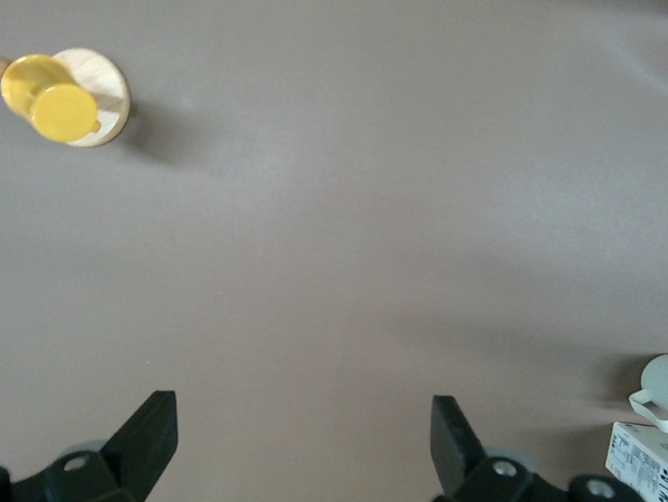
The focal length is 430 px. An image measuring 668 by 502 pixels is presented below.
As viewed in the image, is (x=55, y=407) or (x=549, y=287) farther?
(x=55, y=407)

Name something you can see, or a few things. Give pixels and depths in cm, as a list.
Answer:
- milk (651, 463): 54.7 cm

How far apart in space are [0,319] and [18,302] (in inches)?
1.56

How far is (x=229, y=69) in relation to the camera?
0.588 metres

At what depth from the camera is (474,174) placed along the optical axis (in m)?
0.588

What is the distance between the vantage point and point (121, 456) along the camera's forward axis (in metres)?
0.113

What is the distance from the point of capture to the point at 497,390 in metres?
0.618

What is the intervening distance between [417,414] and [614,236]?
1.212 feet

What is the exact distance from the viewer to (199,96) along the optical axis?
23.38 inches

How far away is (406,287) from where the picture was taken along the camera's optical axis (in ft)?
1.996

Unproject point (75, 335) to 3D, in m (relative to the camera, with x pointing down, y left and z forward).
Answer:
(0.127, 0.386, 0.638)

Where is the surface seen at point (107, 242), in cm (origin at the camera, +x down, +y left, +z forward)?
(-1.3, 32.7, 62.2)

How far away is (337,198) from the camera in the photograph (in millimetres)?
600

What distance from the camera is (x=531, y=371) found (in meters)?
0.613

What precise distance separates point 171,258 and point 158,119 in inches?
7.72

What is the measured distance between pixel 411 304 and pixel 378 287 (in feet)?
0.174

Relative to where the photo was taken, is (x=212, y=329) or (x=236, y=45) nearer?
(x=236, y=45)

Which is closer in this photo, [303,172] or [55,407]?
[303,172]
